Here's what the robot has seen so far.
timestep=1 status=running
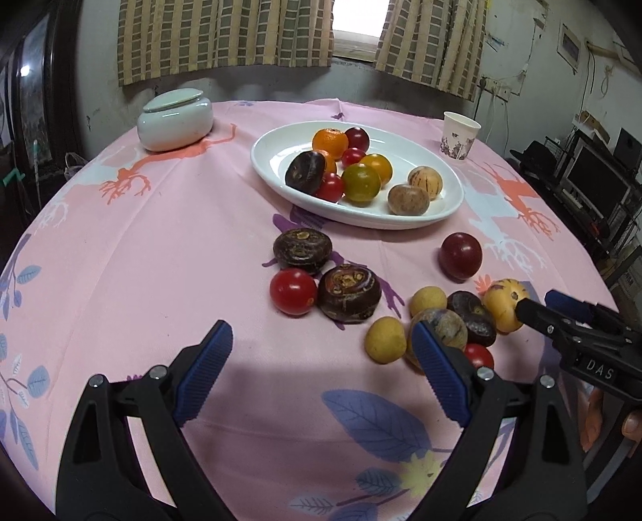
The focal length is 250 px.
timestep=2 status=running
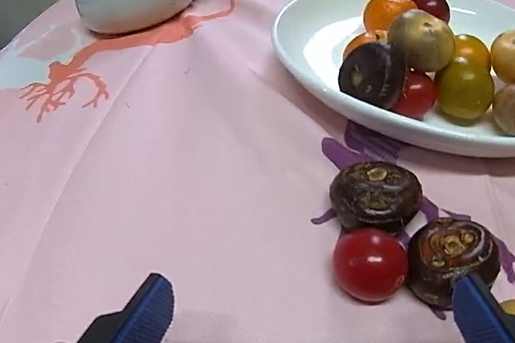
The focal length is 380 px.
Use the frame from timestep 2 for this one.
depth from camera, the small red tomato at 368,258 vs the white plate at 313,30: closer
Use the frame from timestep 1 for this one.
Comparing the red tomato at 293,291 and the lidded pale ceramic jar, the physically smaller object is the red tomato.
